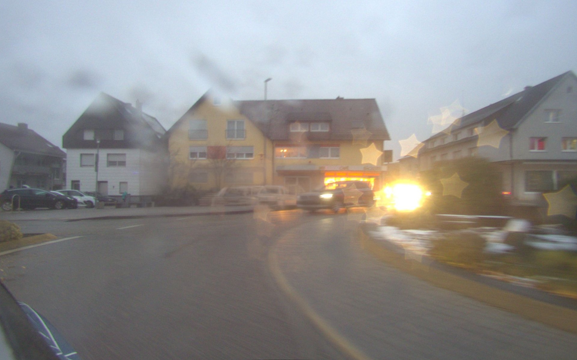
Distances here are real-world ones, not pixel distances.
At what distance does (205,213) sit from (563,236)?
44.2ft

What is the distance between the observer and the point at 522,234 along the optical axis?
16.5 feet

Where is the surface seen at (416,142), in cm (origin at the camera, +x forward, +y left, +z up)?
(5043, -2134, 614)

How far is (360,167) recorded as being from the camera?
30.5 metres

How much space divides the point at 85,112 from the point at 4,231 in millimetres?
32730

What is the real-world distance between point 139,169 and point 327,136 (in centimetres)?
2169

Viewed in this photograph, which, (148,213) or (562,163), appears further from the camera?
(562,163)

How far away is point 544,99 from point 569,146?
525 centimetres

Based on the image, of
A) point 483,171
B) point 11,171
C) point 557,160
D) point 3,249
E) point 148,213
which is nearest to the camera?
point 3,249

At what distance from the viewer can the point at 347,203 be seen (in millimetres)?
15327

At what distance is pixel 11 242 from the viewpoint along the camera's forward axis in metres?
7.42

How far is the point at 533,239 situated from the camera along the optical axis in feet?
16.0

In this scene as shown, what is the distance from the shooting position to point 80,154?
34.5m

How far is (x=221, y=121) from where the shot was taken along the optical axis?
107 feet

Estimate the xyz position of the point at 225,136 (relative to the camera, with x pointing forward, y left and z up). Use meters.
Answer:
(32.54, 6.88, 4.56)

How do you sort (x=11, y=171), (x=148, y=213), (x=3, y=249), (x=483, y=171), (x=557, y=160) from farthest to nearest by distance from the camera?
1. (x=11, y=171)
2. (x=557, y=160)
3. (x=148, y=213)
4. (x=483, y=171)
5. (x=3, y=249)

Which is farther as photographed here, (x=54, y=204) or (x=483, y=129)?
(x=483, y=129)

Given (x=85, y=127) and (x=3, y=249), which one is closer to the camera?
(x=3, y=249)

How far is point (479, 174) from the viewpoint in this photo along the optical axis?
8.51 meters

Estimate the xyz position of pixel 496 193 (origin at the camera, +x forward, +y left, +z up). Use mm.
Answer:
(8192, -5605, -370)

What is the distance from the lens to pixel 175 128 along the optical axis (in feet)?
108

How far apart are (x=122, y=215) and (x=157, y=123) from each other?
3675cm

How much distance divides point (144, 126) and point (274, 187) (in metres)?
20.4
